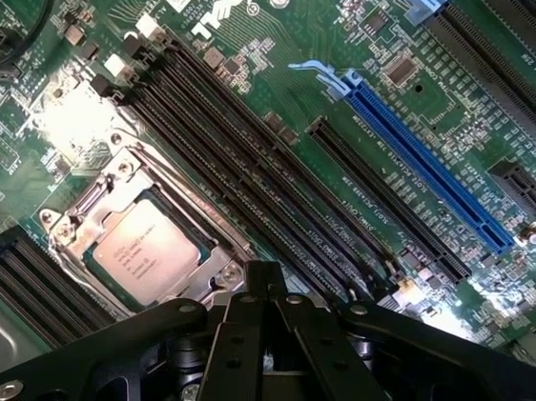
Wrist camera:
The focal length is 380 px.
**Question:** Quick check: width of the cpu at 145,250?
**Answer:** About 3.8 centimetres.

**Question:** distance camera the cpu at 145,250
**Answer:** About 17.4 centimetres.

